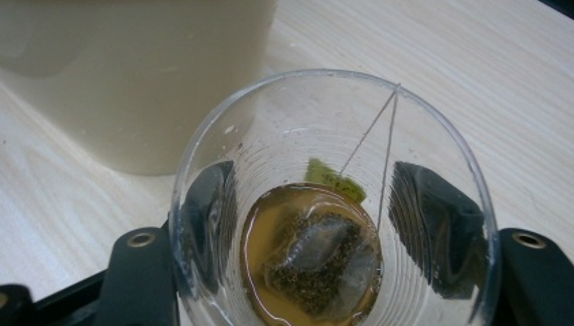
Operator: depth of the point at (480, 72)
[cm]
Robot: ~30.1cm
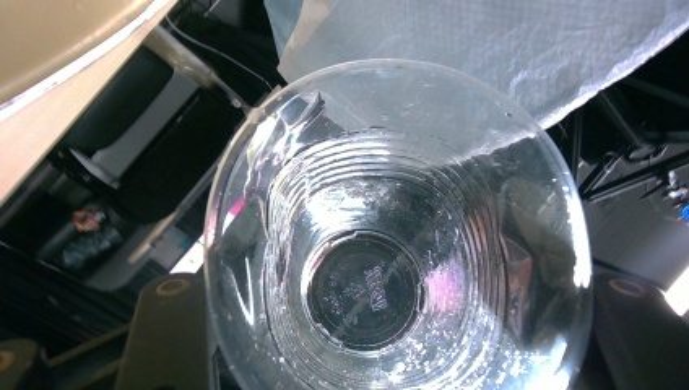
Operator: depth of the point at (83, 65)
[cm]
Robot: ~31.6cm
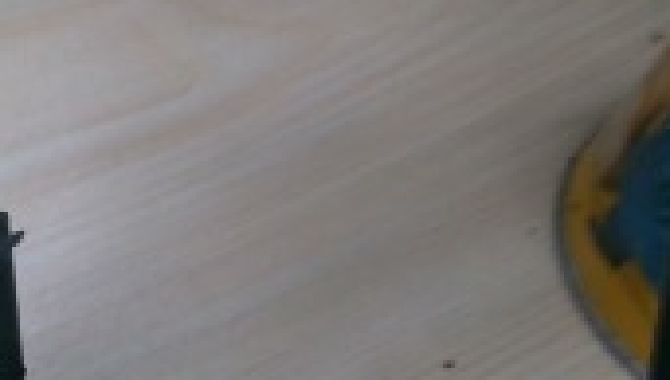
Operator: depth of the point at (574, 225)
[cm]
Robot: ~16.0cm
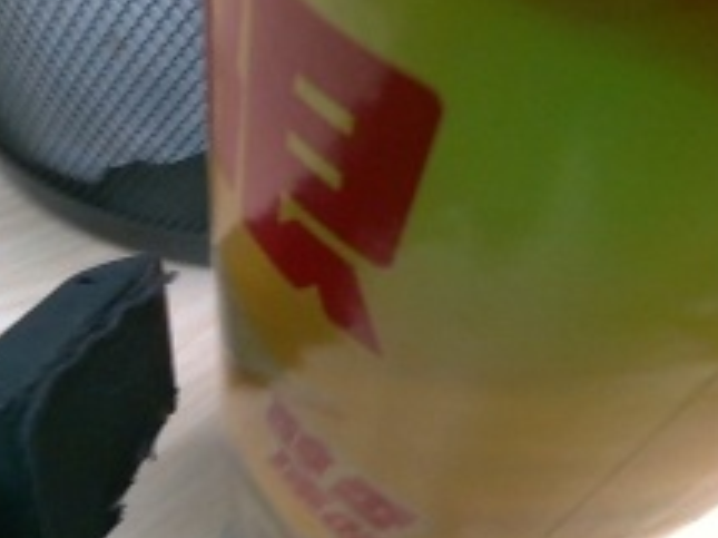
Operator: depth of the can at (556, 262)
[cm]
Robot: ~5.1cm
